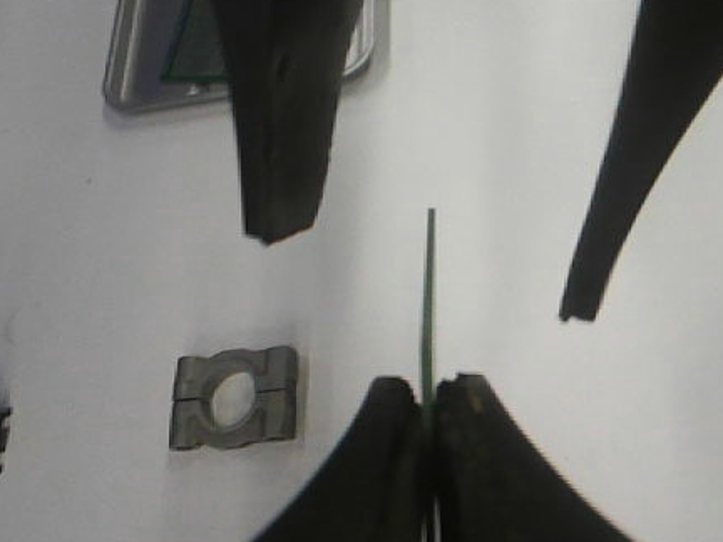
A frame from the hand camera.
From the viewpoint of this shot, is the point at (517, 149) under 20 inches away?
Yes
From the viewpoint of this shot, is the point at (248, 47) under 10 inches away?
Yes
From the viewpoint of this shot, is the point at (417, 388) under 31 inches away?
Yes
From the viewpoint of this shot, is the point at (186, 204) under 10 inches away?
No
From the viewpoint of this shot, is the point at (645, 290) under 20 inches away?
Yes
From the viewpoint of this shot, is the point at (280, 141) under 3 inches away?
No
